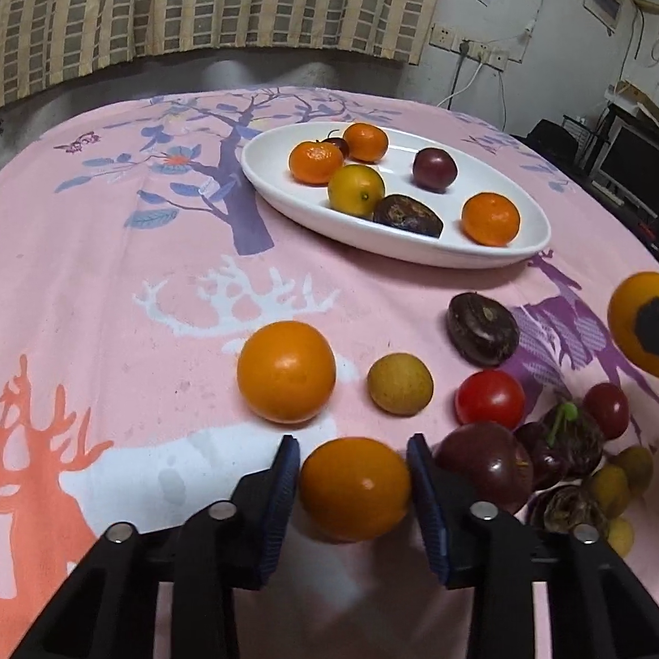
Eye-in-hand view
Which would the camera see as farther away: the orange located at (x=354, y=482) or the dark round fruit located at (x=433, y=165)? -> The dark round fruit, I'd say.
